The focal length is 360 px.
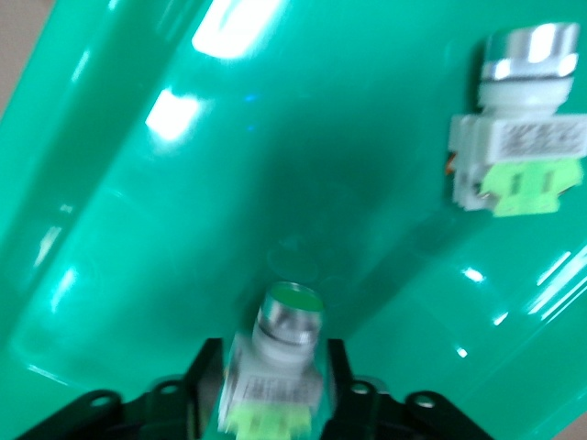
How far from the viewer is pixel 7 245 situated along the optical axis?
121 millimetres

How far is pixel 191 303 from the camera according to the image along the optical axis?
16.3 cm

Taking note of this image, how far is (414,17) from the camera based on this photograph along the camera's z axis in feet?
0.421

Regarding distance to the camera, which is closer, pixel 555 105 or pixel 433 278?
pixel 555 105

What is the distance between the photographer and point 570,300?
0.183 metres

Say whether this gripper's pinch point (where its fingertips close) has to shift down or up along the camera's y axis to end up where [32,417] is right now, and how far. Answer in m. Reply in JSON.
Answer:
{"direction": "down", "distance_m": 0.022}

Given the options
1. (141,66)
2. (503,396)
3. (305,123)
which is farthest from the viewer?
(503,396)

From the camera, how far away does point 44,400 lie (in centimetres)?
16.0

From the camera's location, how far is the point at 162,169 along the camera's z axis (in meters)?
0.139

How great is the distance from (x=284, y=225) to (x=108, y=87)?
0.082 meters

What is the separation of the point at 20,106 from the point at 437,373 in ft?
0.714

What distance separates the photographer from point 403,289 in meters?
0.172

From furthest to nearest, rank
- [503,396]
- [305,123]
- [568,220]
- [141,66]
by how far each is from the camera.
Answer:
[503,396]
[568,220]
[305,123]
[141,66]

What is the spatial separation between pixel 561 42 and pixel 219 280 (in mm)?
154

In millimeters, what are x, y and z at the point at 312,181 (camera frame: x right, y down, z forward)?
(7, -17, 148)

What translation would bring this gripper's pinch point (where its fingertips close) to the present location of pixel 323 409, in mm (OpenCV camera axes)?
(24, 34, 19)

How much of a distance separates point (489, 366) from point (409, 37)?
0.174 m

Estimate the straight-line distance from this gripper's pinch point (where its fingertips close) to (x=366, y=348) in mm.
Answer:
50

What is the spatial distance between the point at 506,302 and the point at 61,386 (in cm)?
22.2

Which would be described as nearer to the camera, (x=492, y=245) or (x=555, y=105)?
(x=555, y=105)

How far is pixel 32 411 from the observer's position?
0.509ft

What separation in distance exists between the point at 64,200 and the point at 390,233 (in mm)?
132

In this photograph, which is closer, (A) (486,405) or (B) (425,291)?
(B) (425,291)

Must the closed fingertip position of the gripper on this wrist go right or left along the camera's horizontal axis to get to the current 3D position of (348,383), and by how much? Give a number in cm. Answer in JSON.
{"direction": "right", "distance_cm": 2.8}

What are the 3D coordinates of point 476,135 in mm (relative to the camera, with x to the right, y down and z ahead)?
(66, -32, 129)

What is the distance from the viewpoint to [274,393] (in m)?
0.144

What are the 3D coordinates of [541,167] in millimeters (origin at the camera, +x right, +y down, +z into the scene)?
(87, -20, 125)
